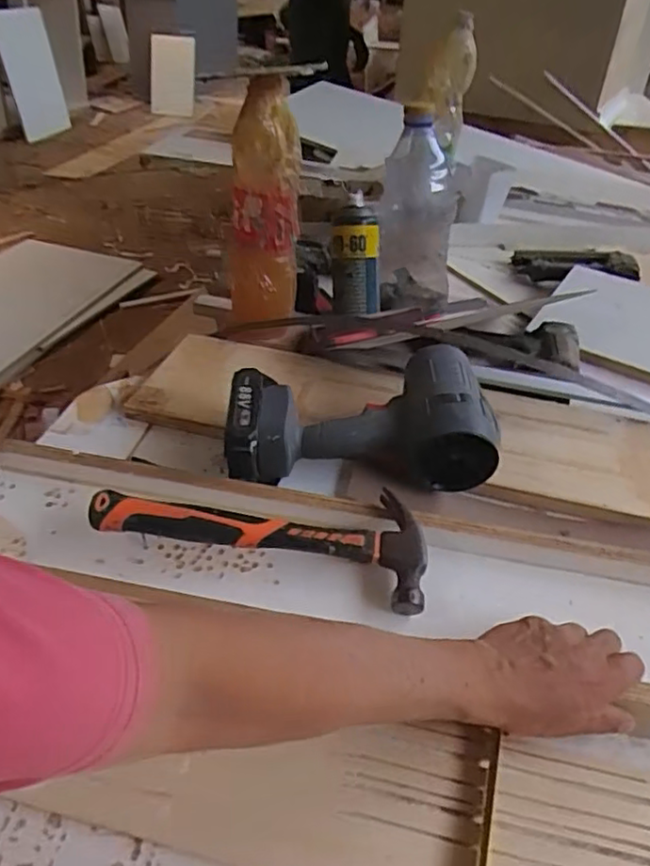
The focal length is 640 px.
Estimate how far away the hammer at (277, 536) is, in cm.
53.5
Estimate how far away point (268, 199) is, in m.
0.761
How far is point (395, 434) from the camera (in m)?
0.611
